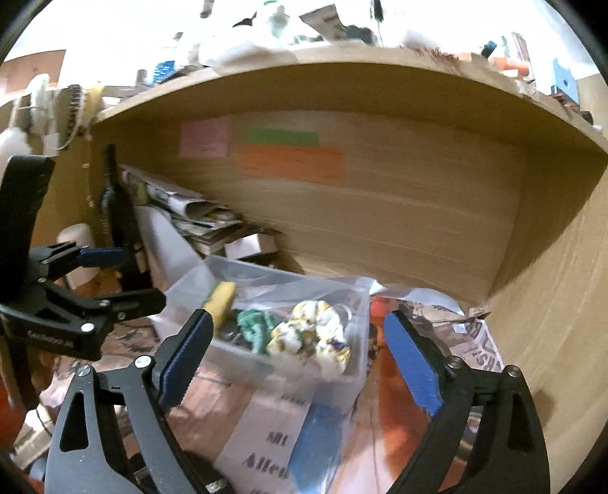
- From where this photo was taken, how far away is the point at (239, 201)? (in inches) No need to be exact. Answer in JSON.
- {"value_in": 18}
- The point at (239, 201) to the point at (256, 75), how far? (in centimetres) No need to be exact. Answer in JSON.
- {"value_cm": 31}
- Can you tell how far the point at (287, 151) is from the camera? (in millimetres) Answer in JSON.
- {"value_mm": 388}
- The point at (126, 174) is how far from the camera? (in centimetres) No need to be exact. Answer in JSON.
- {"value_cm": 38}
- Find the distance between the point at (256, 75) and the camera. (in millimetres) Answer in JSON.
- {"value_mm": 168}
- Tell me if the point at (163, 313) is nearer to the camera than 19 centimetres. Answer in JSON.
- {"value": false}
